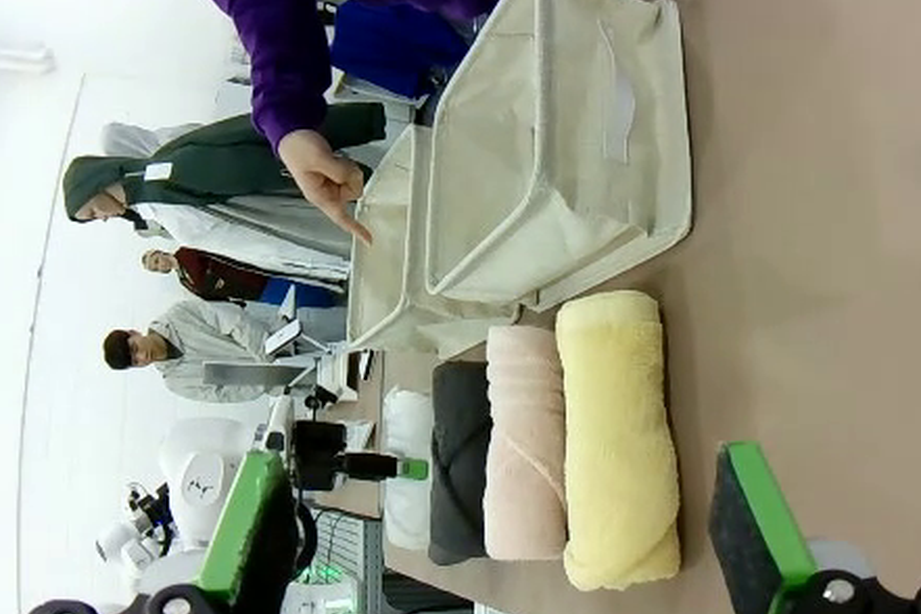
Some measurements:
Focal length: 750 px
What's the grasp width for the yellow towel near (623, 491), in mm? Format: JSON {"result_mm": 74}
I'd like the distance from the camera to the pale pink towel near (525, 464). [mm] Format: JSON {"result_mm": 641}
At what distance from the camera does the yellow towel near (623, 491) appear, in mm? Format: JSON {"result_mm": 492}
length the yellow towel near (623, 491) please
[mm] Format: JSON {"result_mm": 210}
